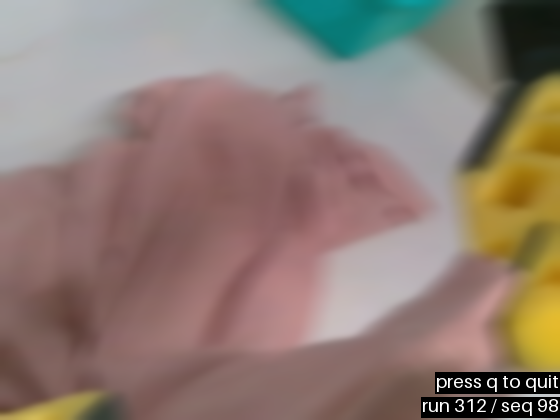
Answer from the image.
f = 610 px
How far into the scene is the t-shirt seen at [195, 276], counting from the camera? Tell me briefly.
Approximately 348 mm.
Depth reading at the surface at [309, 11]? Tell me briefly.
621 mm, roughly.
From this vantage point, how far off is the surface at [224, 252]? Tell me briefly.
About 374 mm.
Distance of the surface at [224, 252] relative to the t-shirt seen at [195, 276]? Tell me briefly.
It comes to 32 mm.
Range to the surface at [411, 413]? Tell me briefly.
Approximately 109 mm.
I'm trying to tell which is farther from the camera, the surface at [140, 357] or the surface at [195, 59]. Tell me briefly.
The surface at [195, 59] is more distant.
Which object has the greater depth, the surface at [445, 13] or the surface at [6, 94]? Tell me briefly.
The surface at [445, 13] sits farther back.
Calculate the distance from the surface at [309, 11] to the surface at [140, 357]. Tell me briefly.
429 mm or so.
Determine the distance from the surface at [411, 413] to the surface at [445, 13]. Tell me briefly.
About 741 mm apart.
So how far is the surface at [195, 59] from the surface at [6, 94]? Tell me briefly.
It comes to 168 mm.
